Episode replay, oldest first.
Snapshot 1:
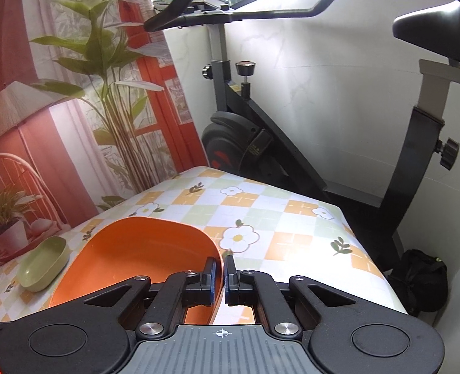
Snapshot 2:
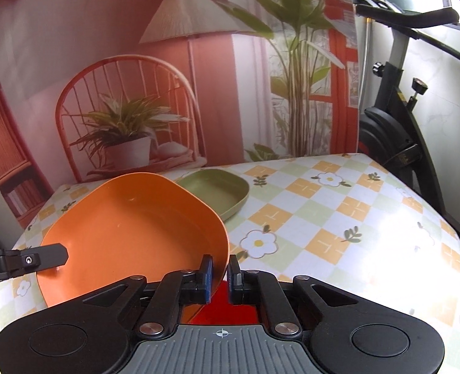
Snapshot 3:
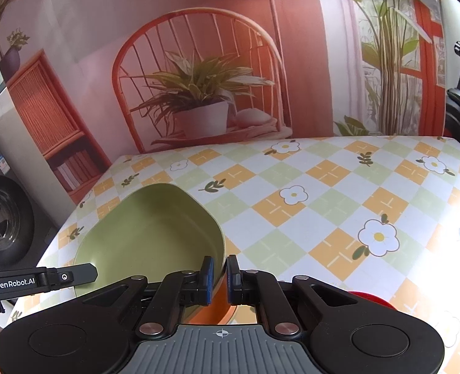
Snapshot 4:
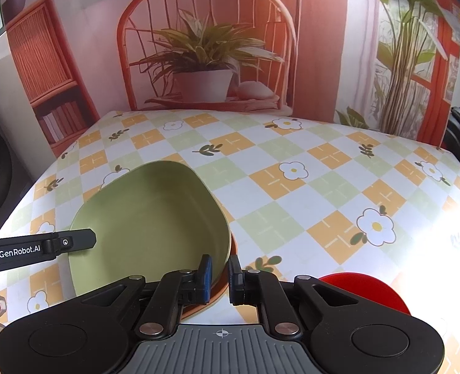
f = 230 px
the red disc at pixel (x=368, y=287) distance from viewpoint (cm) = 14
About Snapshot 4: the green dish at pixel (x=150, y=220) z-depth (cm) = 19
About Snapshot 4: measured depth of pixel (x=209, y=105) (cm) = 55
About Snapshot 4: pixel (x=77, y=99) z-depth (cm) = 52
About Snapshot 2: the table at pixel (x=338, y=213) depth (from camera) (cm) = 37
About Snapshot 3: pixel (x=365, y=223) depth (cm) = 26
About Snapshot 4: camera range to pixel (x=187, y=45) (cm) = 44
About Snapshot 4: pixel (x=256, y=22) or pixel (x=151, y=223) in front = pixel (x=151, y=223)
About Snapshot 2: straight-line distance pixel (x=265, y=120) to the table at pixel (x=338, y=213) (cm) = 36
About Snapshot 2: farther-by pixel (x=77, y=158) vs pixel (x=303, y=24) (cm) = 9
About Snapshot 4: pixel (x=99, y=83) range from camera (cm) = 49
